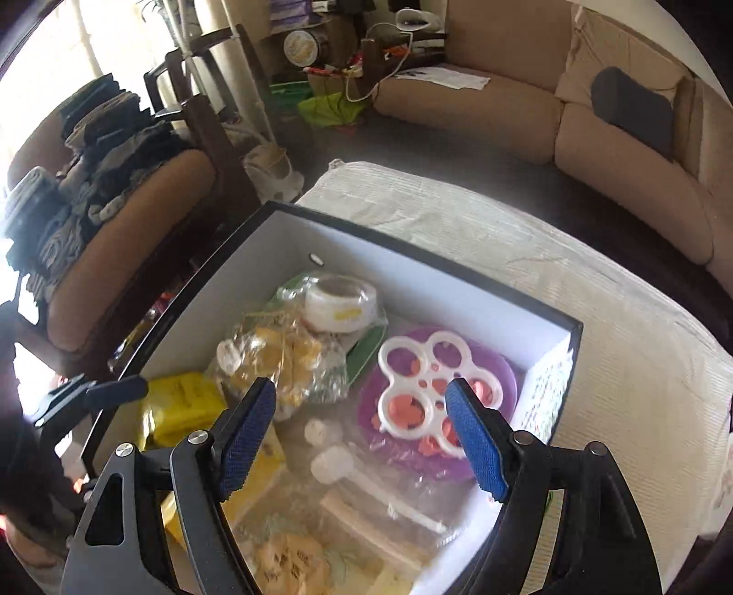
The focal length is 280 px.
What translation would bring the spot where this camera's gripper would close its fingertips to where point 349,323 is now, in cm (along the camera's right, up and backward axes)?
(-1.0, 2.1, -10.0)

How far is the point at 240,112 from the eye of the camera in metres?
1.020

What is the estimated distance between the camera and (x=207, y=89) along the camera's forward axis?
0.908 meters

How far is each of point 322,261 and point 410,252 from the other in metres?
0.123

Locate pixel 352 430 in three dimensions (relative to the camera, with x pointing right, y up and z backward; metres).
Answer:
(-0.006, -0.103, -0.215)

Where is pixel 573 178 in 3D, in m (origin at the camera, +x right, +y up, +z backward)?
(0.595, 0.352, -0.560)

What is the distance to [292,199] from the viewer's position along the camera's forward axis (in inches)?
43.22

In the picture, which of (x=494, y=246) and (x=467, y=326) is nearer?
(x=467, y=326)

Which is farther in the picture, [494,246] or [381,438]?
[494,246]

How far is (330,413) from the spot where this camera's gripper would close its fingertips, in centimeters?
11.7

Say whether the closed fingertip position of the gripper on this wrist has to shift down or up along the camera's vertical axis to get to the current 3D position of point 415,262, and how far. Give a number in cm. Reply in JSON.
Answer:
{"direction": "up", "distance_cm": 6.7}

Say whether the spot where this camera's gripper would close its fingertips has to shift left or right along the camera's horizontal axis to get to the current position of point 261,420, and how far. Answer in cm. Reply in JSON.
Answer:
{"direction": "left", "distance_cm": 3.8}

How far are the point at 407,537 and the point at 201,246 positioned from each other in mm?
893

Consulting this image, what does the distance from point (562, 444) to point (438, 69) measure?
1186mm

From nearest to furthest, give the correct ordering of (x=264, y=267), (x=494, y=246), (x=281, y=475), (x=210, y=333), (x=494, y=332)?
(x=281, y=475) < (x=494, y=332) < (x=210, y=333) < (x=264, y=267) < (x=494, y=246)

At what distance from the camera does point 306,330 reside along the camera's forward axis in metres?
0.225

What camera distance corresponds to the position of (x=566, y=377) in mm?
131

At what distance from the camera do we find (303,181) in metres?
1.138

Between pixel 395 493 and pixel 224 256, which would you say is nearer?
pixel 395 493

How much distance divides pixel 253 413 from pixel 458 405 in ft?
0.250

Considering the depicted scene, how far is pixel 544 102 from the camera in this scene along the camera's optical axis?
0.622m

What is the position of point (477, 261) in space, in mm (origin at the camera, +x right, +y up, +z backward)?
(140, 51, -316)

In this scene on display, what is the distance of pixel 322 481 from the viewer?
0.180 metres

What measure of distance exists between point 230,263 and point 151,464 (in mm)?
210

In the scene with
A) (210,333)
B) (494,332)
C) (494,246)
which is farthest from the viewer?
(494,246)

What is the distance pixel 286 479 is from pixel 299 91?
1531 mm

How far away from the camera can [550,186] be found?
0.626 meters
